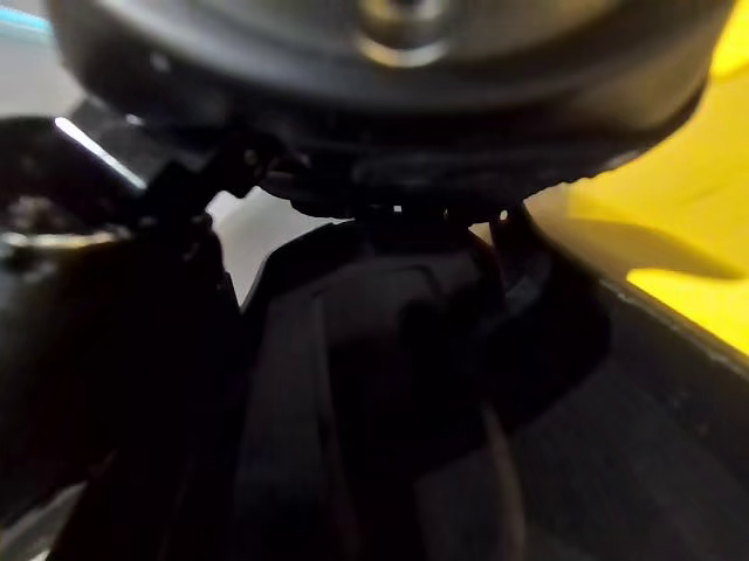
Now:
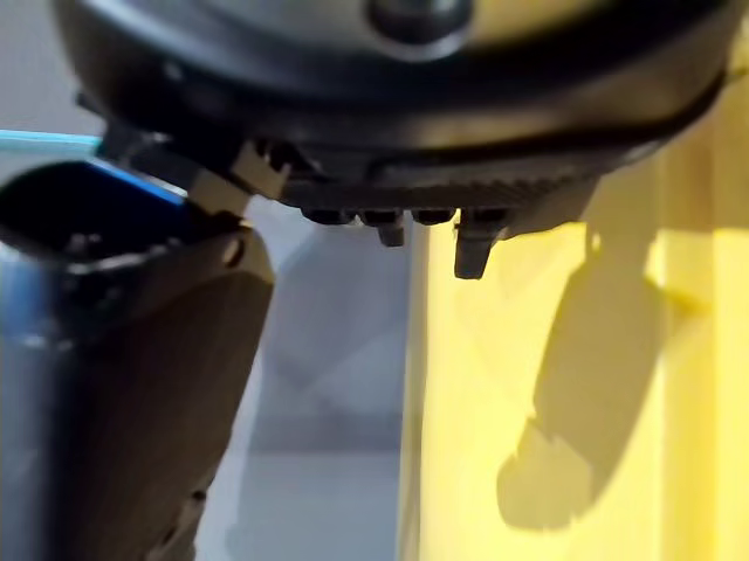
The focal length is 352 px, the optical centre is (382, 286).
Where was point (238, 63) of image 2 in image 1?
moved
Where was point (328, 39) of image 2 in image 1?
moved
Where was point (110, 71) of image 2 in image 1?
on the gripper
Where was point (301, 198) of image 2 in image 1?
on the gripper
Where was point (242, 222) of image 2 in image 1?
on the gripper
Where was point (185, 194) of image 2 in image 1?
moved
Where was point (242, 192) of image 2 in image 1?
on the gripper
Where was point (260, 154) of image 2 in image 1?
on the gripper
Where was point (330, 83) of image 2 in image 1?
moved
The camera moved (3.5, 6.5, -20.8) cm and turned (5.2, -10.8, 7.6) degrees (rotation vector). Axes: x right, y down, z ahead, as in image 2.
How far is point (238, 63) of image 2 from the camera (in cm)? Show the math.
In image 1: it moved, so can't triangulate
Depth by eye: about 4.6 cm
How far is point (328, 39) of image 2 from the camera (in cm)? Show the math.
In image 1: it moved, so can't triangulate
Depth by eye: about 4.6 cm
